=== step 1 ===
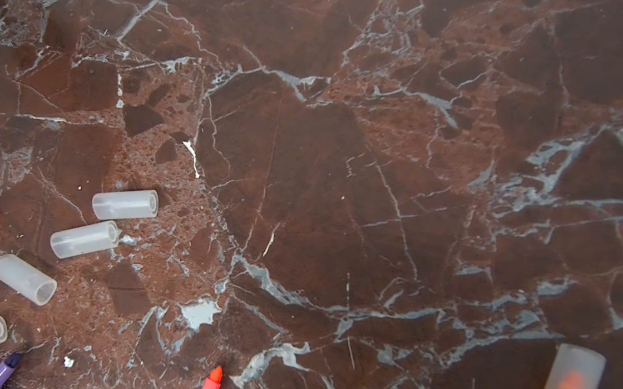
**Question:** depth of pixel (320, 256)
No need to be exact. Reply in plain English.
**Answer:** The depth is 21cm.

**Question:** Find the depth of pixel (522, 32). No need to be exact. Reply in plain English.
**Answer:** The depth is 27cm.

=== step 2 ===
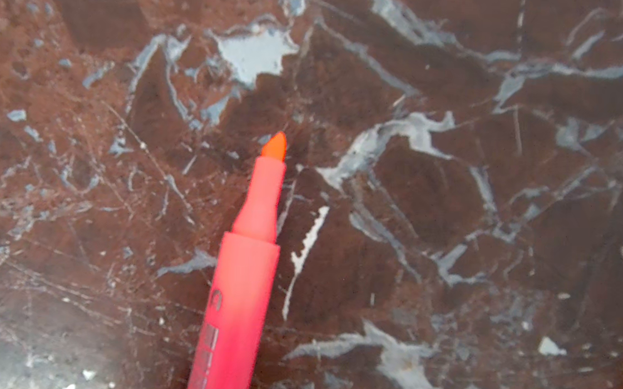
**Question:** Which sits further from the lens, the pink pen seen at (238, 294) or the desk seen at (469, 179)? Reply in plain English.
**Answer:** The desk, by depth.

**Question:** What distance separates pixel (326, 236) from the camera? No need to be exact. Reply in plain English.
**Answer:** 11cm.

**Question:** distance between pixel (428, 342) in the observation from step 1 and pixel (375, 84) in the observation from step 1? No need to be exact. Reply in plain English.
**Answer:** Estimated: 14cm.

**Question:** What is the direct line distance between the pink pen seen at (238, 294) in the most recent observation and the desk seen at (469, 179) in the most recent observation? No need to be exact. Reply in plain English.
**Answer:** Straight line: 8cm.

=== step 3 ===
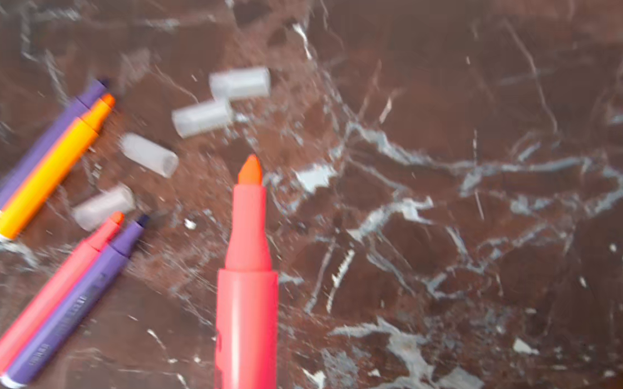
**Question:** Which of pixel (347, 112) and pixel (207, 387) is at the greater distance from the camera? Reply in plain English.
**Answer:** Pixel (347, 112) is farther.

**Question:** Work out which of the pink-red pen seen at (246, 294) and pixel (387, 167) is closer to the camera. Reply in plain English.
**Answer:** It's the pink-red pen seen at (246, 294).

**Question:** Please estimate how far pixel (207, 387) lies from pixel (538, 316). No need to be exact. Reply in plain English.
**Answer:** I get 15cm.

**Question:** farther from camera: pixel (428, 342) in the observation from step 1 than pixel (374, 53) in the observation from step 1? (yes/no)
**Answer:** No.

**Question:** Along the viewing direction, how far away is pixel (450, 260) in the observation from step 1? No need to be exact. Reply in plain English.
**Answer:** About 21cm.

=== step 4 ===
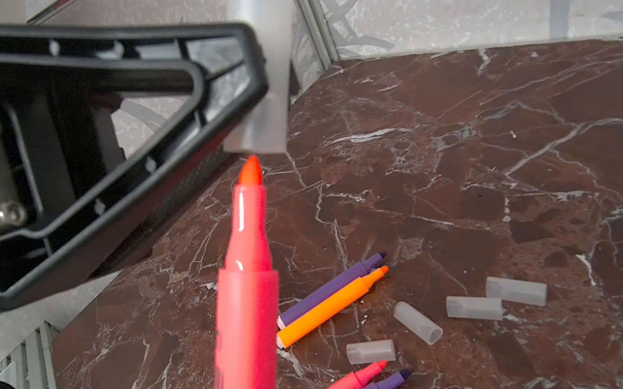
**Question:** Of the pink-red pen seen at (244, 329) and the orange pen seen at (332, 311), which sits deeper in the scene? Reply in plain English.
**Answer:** The orange pen is further.

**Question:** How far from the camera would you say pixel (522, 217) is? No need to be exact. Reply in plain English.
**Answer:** About 37cm from the camera.

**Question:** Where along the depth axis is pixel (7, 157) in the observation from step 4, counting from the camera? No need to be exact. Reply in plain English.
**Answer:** Close to 9cm.

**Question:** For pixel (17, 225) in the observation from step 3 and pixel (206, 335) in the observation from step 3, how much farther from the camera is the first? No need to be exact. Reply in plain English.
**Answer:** Just about 4cm.

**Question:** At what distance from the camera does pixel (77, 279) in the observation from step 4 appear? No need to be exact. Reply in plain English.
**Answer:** About 9cm.

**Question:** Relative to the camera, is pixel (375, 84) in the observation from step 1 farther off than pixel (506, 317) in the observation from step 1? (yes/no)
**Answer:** Yes.

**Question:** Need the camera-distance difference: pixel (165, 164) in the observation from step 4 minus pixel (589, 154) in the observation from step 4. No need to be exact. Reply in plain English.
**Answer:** Depth difference is -31cm.

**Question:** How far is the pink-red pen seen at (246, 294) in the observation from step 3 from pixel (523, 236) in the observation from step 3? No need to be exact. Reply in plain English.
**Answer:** Around 16cm, point to point.

